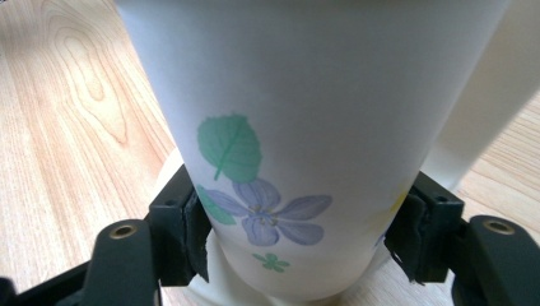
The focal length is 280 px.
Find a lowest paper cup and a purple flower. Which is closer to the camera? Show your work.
Lowest paper cup: at (308, 87), depth: about 3.6 cm
Purple flower: at (266, 222), depth: about 5.8 cm
Depths: 3.6 < 5.8
Answer: lowest paper cup
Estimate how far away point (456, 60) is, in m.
0.038
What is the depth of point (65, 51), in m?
0.216
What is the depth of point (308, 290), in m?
0.077
